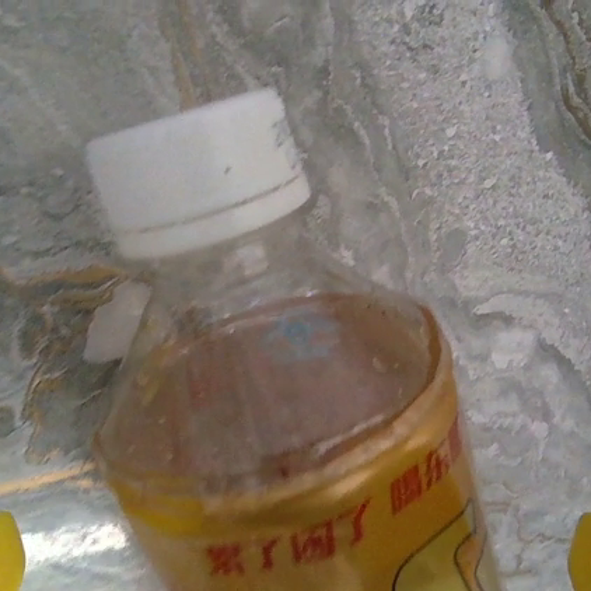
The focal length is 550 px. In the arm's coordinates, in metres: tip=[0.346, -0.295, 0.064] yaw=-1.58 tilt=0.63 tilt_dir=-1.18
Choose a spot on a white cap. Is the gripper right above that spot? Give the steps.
White cap: pixel (188, 181)
Going straight down, the gripper lands at: (294, 543)
Offset right in the picture ~ -0.018 m
Offset up in the picture ~ 0.059 m
Picture right, in the arm's axes = (cos(yaw), sin(yaw)) = (cos(-1.58), sin(-1.58)) = (-0.009, -1.000)
Picture up, in the arm's axes = (-sin(yaw), cos(yaw)) = (1.000, -0.009)
Move = offset right * picture right + offset up * picture up = -0.018 * (-0.009, -1.000) + 0.059 * (1.000, -0.009) = (0.059, 0.017) m
Goal = tip + move = (0.346, -0.295) + (0.059, 0.017) = (0.405, -0.278) m
Distance to move = sqrt(0.059**2 + 0.017**2) = 0.061 m
Lined up (within 0.02 m)? 0.061 >= 0.02, so no
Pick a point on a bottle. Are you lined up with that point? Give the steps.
Bottle: pixel (282, 454)
Going straight down, the gripper lands at: (294, 543)
Offset right in the picture ~ -0.010 m
Offset up in the picture ~ 0.024 m
Picture right, in the arm's axes = (cos(yaw), sin(yaw)) = (cos(-1.58), sin(-1.58)) = (-0.009, -1.000)
Picture up, in the arm's axes = (-sin(yaw), cos(yaw)) = (1.000, -0.009)
Move = offset right * picture right + offset up * picture up = -0.010 * (-0.009, -1.000) + 0.024 * (1.000, -0.009) = (0.024, 0.010) m
Goal = tip + move = (0.346, -0.295) + (0.024, 0.010) = (0.370, -0.285) m
Distance to move = sqrt(0.024**2 + 0.010**2) = 0.026 m
Lined up (within 0.02 m)? 0.026 >= 0.02, so no
